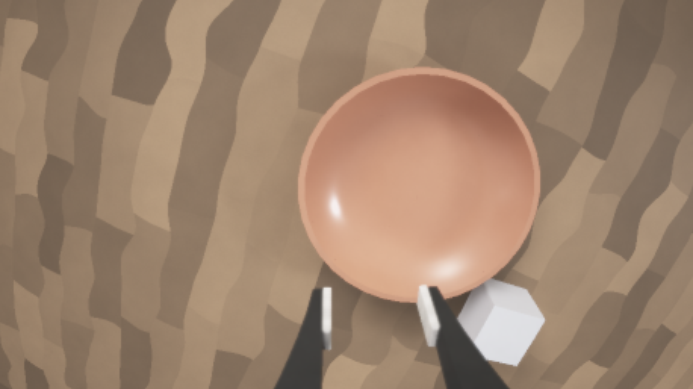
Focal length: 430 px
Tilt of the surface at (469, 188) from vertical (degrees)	89
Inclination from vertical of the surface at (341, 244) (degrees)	45
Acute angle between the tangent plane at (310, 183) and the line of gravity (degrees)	39
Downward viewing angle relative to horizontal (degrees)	72
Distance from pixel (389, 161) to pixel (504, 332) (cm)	10.6
